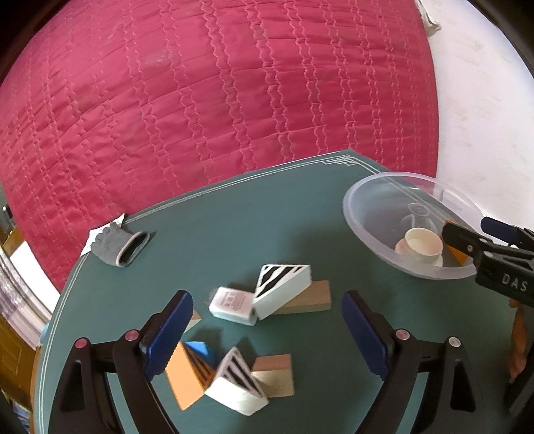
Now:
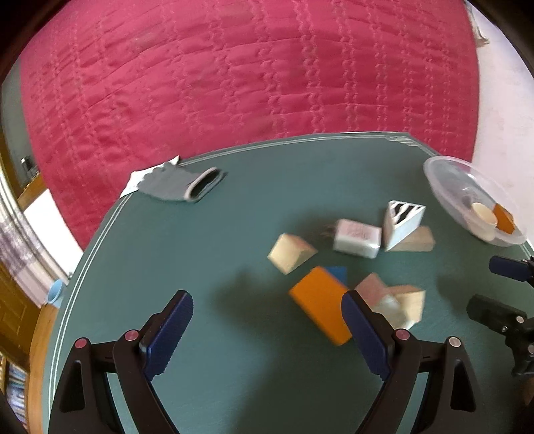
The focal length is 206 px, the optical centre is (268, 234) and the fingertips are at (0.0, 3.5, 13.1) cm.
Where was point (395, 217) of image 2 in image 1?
[260, 287]
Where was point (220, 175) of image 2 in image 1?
[147, 237]
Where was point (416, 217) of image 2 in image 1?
[295, 279]
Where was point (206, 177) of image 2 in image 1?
[134, 242]
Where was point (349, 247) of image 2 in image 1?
[226, 316]
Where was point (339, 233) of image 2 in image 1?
[212, 305]
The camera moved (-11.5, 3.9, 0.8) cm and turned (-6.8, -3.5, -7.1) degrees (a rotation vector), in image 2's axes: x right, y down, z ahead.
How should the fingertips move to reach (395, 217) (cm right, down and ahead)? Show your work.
In image 1: (260, 287)
Lens distortion: too large to triangulate
Depth: about 16.0 cm
Right of the camera: about 11.5 cm
Down from the camera: about -1.6 cm
Offset = (right, down, depth) - fingertips = (11.5, -1.6, 16.0) - (0.0, 3.5, 13.1) = (11.5, -5.1, 2.9) cm
If I closed now, would that point be between the fingertips? no
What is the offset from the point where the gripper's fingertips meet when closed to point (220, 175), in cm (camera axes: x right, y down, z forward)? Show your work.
In image 1: (147, 237)
Lens distortion: too large to triangulate
Depth: about 33.8 cm
Right of the camera: about -8.3 cm
Down from the camera: about -10.2 cm
Offset = (right, down, depth) - fingertips = (-8.3, -10.2, 33.8) - (0.0, 3.5, 13.1) = (-8.3, -13.7, 20.7) cm
If I closed now, would that point be between the fingertips? no
